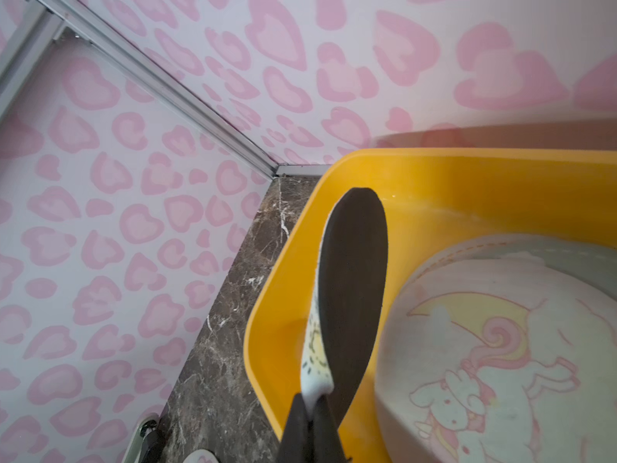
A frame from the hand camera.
Taking point (506, 264) as the closer one, how much farther is point (167, 16) in inches? Return JSON.
=> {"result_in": 4.6}
Which is closer to where the photo was taken from, point (131, 260) or point (221, 399)? Return JSON.
=> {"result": "point (221, 399)"}
Need the closer of point (297, 54) and point (582, 102) to the camera. Return JSON.
=> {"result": "point (582, 102)"}
Tell me if point (233, 17) is nearer to the camera than 5 inches. Return JSON.
=> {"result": false}
I want to know how far point (131, 260) is from point (582, 102). (in inches) Return JSON.
=> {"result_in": 24.7}
